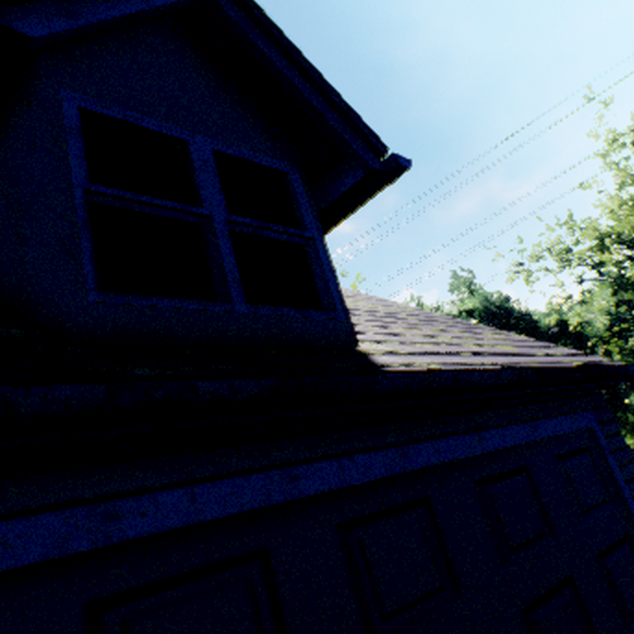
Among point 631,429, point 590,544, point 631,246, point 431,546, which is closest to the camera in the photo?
point 431,546

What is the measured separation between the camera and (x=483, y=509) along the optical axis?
14.6ft

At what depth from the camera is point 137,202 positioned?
3873 mm

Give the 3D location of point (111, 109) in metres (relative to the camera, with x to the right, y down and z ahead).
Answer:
(-1.33, -1.38, 4.04)

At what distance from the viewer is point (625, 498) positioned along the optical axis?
19.9 ft

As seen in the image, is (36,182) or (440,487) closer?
(36,182)

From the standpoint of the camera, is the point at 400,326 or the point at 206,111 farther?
the point at 400,326

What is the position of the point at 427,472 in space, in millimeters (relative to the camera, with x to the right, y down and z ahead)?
(806, 1087, 4223)

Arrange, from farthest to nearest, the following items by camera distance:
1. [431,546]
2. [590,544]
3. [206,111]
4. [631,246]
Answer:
[631,246], [590,544], [206,111], [431,546]

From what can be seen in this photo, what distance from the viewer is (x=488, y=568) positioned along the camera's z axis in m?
4.18

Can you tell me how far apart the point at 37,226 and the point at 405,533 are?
9.44 ft

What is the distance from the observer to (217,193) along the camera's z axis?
4.34 metres

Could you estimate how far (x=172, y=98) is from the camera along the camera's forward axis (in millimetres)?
4507

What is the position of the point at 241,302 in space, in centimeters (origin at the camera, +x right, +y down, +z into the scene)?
(-47, -11, 401)

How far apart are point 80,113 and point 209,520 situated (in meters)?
2.70

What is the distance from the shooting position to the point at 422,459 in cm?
417

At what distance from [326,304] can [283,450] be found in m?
1.52

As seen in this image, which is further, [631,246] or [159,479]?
[631,246]

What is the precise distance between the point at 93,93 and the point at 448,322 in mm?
5516

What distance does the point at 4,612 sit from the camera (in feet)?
7.80

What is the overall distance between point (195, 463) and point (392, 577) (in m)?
1.43

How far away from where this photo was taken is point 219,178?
4.44m

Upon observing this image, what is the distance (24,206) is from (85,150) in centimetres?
50
